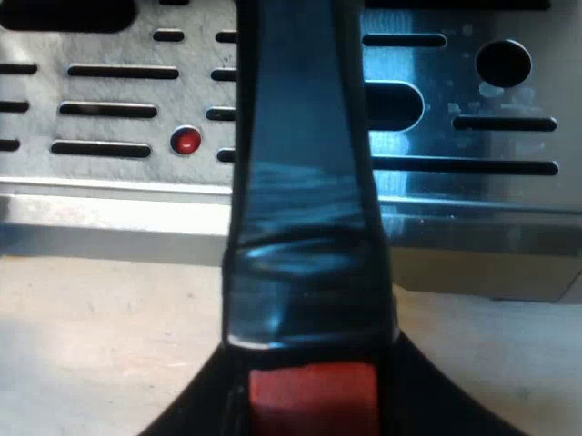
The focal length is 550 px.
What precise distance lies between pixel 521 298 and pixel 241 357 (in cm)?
16.1

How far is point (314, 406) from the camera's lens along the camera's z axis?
0.083m

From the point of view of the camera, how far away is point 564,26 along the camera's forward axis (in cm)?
20.2

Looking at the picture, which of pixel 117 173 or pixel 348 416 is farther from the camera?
pixel 117 173

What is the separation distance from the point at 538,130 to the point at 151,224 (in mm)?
139

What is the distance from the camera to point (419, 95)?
200mm

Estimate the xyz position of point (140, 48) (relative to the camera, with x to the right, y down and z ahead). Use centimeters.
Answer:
(-6.1, -6.9, 21.4)

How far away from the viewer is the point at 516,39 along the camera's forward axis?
0.203 m

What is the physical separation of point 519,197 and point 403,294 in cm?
7.0

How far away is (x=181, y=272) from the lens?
9.70 inches

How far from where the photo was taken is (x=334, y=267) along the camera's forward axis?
0.280 feet

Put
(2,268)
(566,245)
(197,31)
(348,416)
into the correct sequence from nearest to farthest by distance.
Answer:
(348,416) → (566,245) → (197,31) → (2,268)

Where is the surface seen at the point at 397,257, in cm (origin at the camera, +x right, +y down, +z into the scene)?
(3.5, 1.1, 19.7)

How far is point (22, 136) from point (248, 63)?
147 millimetres

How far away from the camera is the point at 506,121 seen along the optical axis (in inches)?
7.66

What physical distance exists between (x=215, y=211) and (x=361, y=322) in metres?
0.119

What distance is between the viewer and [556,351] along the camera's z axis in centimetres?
22.6

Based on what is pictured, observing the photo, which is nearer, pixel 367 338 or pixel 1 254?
pixel 367 338

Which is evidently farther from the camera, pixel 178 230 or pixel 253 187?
pixel 178 230

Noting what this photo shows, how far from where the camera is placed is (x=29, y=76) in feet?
0.704

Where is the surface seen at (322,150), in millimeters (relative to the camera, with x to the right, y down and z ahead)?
(4, -12, 89)

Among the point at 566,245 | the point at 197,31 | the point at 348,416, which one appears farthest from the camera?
the point at 197,31

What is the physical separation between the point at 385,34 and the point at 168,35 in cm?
8.2
